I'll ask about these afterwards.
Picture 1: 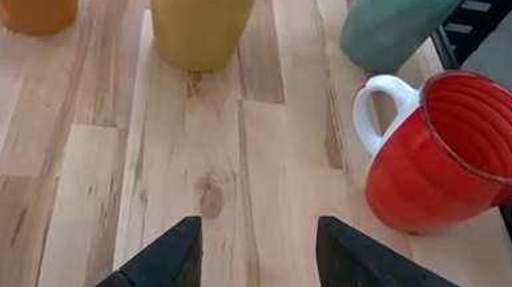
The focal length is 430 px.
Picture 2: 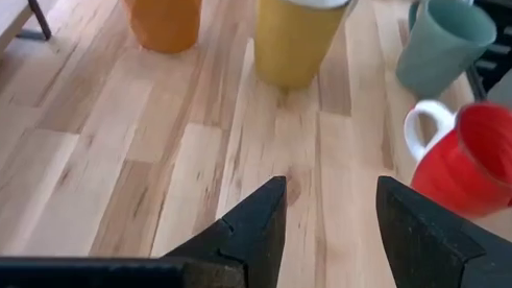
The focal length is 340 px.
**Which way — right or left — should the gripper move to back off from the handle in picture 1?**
Left

